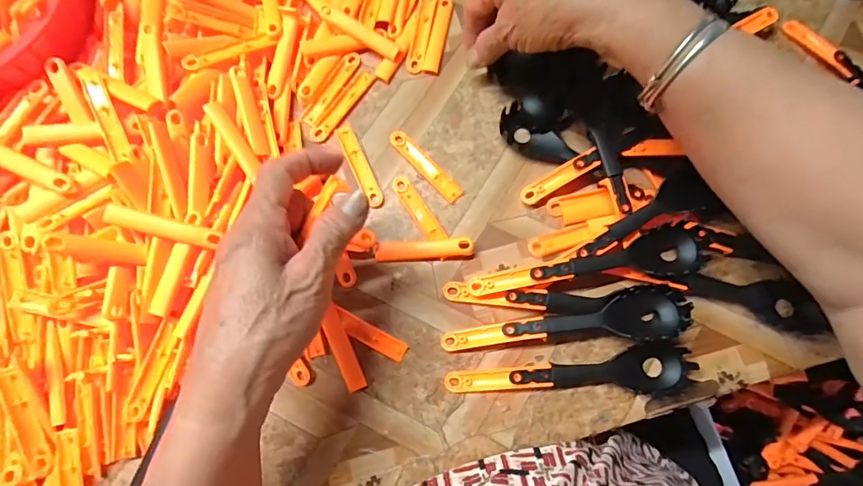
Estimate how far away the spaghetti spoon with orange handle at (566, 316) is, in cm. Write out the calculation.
Endpoints: (442, 335), (692, 320)
Real size ~ 18.2 cm
Apparent size = sqrt((692 - 442)**2 + (335 - 320)**2) = 250 px
Focal length ~ 440 px
Distance = focal length * real size / apparent size = 440 * 18.2 / 250 = 32.0 cm
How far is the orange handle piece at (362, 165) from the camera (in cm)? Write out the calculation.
Endpoints: (341, 125), (379, 207)
Real size ~ 7.5 cm
Apparent size = sqrt((379 - 341)**2 + (207 - 125)**2) = 90 px
Distance = focal length * real size / apparent size = 440 * 7.5 / 90 = 36.7 cm
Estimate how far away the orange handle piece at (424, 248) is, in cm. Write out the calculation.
Endpoints: (374, 253), (475, 246)
Real size ~ 7.8 cm
Apparent size = sqrt((475 - 374)**2 + (253 - 246)**2) = 101 px
Distance = focal length * real size / apparent size = 440 * 7.8 / 101 = 34.0 cm
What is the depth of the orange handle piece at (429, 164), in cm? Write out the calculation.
Endpoints: (392, 133), (458, 199)
Real size ~ 7.6 cm
Apparent size = sqrt((458 - 392)**2 + (199 - 133)**2) = 93 px
Distance = focal length * real size / apparent size = 440 * 7.6 / 93 = 36.0 cm
